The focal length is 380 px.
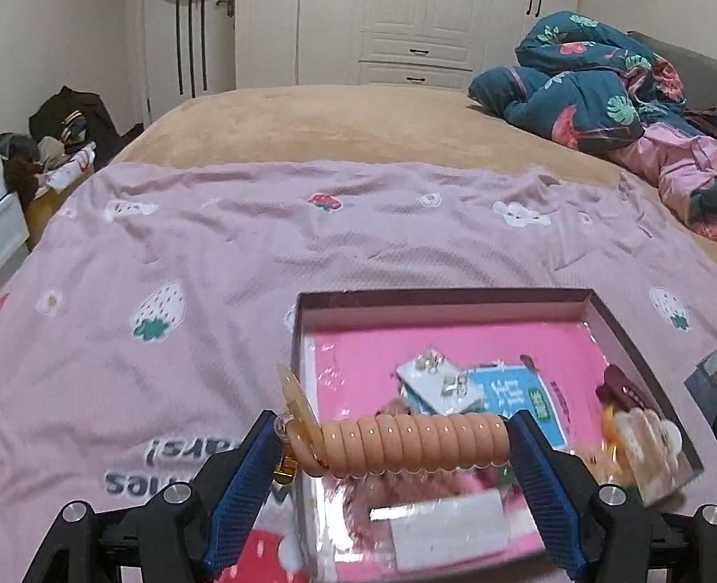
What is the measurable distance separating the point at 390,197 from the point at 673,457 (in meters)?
0.46

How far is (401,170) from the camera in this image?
59.1 centimetres

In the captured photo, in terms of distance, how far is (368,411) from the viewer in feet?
0.90

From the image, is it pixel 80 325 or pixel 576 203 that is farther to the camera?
pixel 576 203

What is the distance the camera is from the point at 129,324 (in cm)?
31.6

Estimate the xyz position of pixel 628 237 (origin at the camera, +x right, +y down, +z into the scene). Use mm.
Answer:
(431, -97, 506)

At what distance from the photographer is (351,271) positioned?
392mm

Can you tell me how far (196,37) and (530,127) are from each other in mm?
2664

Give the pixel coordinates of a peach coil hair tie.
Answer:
(406, 447)

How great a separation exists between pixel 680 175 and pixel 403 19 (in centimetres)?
207.7

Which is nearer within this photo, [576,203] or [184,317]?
[184,317]

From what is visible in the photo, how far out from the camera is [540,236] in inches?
18.96

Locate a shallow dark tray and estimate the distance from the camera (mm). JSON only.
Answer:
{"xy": [444, 299], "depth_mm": 342}

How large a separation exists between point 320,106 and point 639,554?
3.990 ft

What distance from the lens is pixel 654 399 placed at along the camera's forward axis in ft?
0.84

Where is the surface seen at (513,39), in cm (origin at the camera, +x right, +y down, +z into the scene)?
(104.0, -182.6, 214.5)

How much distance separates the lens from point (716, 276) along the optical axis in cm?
44.8

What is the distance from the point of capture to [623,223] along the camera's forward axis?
541 millimetres

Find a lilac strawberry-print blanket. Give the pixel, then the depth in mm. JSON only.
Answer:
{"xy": [207, 275], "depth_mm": 375}

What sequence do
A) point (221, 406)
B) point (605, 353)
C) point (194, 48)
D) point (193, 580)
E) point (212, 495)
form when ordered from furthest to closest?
1. point (194, 48)
2. point (605, 353)
3. point (221, 406)
4. point (212, 495)
5. point (193, 580)
